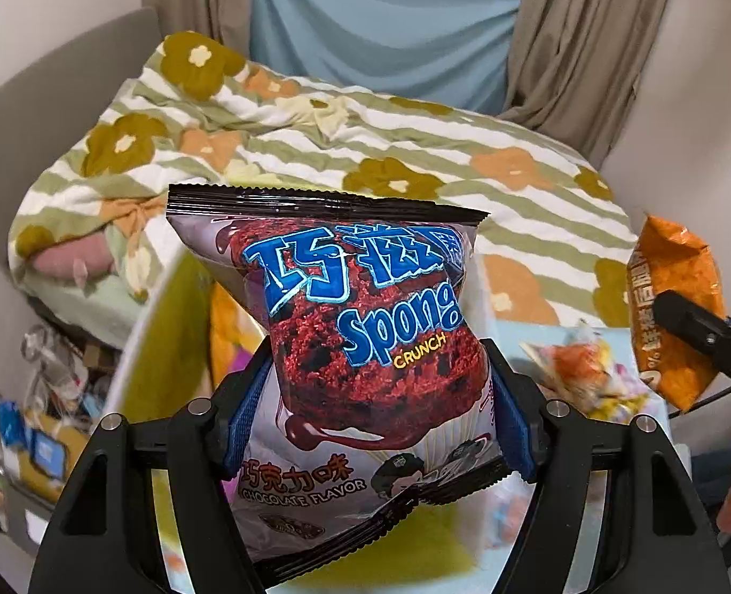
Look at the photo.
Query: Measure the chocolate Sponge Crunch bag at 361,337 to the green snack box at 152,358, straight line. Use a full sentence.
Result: The vector from the chocolate Sponge Crunch bag at 361,337 to the green snack box at 152,358 has a length of 206 mm.
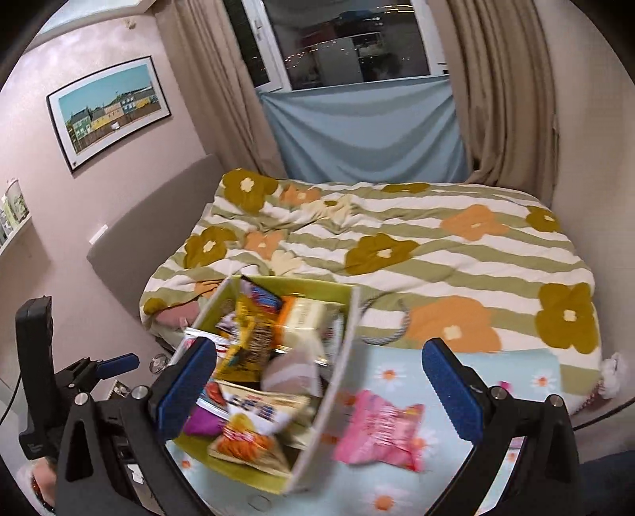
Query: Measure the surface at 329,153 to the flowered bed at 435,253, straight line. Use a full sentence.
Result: The vector from the surface at 329,153 to the flowered bed at 435,253 has a length of 1041 mm.
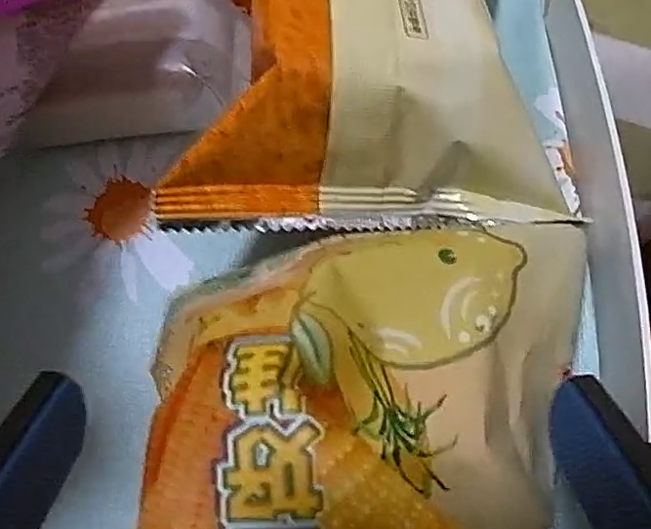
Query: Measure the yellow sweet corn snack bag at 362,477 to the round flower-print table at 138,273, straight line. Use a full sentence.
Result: The vector from the yellow sweet corn snack bag at 362,477 to the round flower-print table at 138,273 has a length of 118 mm.
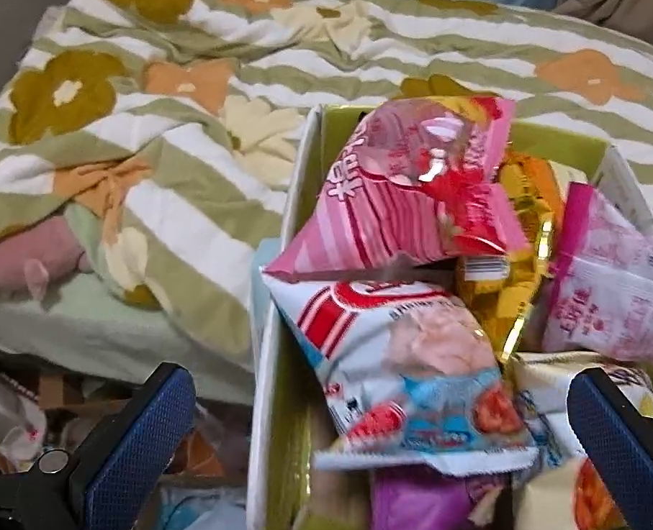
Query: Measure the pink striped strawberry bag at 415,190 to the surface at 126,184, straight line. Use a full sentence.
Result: The vector from the pink striped strawberry bag at 415,190 to the surface at 126,184 has a length of 606 mm.
